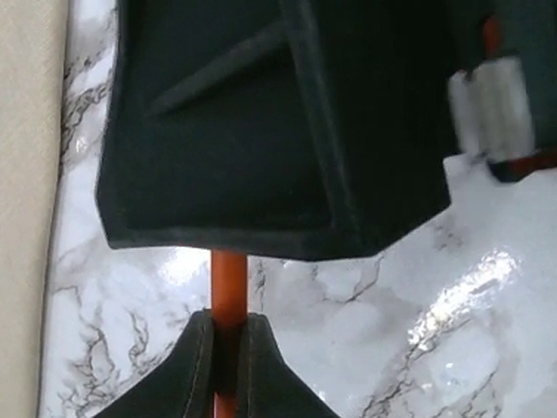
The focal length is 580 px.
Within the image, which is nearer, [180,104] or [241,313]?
[180,104]

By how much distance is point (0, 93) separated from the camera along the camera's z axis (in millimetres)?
291

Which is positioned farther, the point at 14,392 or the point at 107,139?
the point at 14,392

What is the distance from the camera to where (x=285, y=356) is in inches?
11.12

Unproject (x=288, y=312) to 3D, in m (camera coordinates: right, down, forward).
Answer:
(0.005, 0.050, 0.278)

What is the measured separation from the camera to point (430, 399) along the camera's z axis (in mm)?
268

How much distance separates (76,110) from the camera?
11.29 inches

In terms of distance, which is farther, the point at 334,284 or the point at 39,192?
the point at 39,192

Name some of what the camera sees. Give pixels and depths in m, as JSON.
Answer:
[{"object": "slim orange utensil", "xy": [228, 282], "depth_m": 0.132}]

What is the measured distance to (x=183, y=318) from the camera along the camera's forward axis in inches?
11.53

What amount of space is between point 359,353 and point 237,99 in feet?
0.678

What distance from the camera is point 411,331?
10.41 inches

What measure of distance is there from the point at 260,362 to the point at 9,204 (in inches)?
9.61

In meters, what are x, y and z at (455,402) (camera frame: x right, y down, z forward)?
(0.082, 0.090, 0.265)

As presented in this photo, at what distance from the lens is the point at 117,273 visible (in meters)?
0.298

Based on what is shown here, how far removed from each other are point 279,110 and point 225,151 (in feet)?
0.044

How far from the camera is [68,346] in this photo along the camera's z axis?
1.035 ft

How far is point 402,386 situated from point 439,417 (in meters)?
0.023
